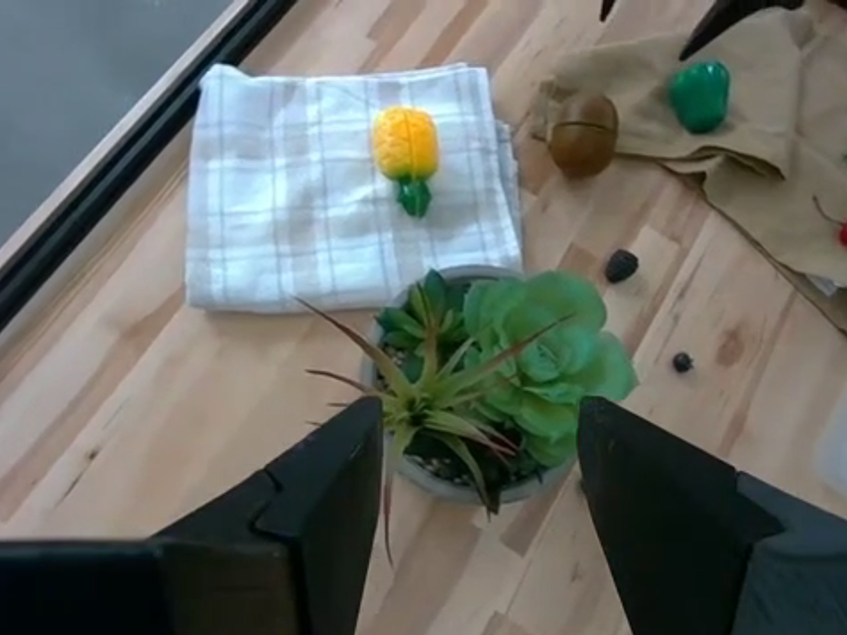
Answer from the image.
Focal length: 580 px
Prompt: If a zoomed-in crop is centered on the potted succulent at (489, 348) and I want it on the dark berry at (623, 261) instead, which way do I slide the crop, left or right?
A: left
B: right
Response: B: right

Prompt: If the potted succulent and the dark berry swapped places, on which side of the dark berry would the potted succulent then be in the image, right or left?
A: right
B: left
Response: A: right

